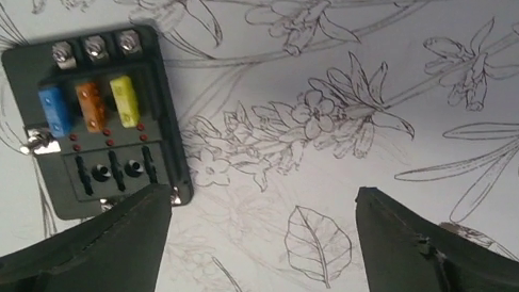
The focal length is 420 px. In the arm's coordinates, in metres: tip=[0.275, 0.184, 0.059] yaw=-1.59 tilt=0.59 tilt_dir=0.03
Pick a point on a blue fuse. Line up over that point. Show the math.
Blue fuse: pixel (57, 111)
Where the gripper would land: (261, 152)
Gap right in the image: about -0.080 m
Gap up in the image: about 0.025 m
Image right, in the arm's axes = (cos(yaw), sin(yaw)) = (cos(-1.59), sin(-1.59)) = (-0.019, -1.000)
Image up, in the arm's axes = (-sin(yaw), cos(yaw)) = (1.000, -0.019)
Move = gap right * image right + gap up * image up = -0.080 * (-0.019, -1.000) + 0.025 * (1.000, -0.019) = (0.027, 0.080) m
Target = tip + move = (0.275, 0.184) + (0.027, 0.080) = (0.302, 0.264) m
Distance to move = sqrt(0.027^2 + 0.080^2) = 0.084 m
Lined up before the move (within 0.02 m)? 0.084 >= 0.02, so no
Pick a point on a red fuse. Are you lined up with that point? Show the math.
Red fuse: pixel (90, 99)
Where the gripper would land: (261, 152)
Gap right in the image: about -0.067 m
Gap up in the image: about 0.031 m
Image right, in the arm's axes = (cos(yaw), sin(yaw)) = (cos(-1.59), sin(-1.59)) = (-0.019, -1.000)
Image up, in the arm's axes = (-sin(yaw), cos(yaw)) = (1.000, -0.019)
Move = gap right * image right + gap up * image up = -0.067 * (-0.019, -1.000) + 0.031 * (1.000, -0.019) = (0.032, 0.066) m
Target = tip + move = (0.275, 0.184) + (0.032, 0.066) = (0.307, 0.250) m
Distance to move = sqrt(0.032^2 + 0.066^2) = 0.073 m
Lined up (within 0.02 m)? 0.073 >= 0.02, so no
